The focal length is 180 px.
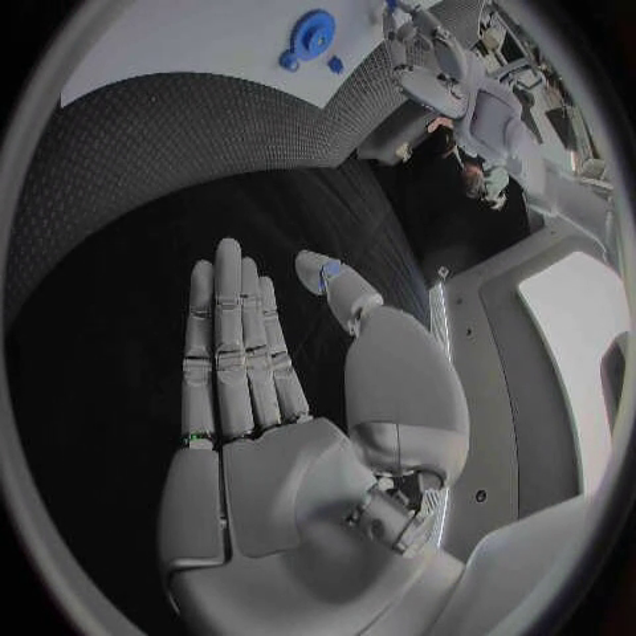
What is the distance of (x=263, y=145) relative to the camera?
26.5cm

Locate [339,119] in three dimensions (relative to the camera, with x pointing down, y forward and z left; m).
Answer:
(-0.396, 0.340, -0.068)

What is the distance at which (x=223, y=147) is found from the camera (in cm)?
20.0

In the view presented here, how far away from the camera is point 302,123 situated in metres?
0.280

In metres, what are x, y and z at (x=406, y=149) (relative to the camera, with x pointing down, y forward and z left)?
(-1.260, 1.251, -0.872)

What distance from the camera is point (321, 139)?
380 millimetres

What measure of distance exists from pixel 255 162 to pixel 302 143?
135 mm

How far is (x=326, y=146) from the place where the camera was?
43.0cm

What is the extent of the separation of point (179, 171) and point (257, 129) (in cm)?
13.5

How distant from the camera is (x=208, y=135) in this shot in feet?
0.526

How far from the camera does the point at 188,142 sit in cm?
14.5

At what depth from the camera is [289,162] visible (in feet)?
1.263

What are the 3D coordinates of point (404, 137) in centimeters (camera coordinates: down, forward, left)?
(-106.7, 95.8, -68.0)

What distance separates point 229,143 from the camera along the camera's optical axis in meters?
0.202
